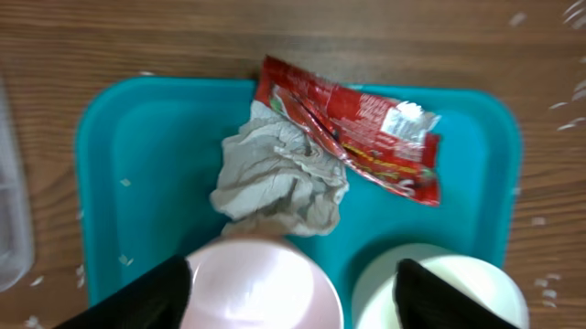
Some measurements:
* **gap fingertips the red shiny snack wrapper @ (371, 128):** 13.2 centimeters
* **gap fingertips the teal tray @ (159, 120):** 15.3 centimeters
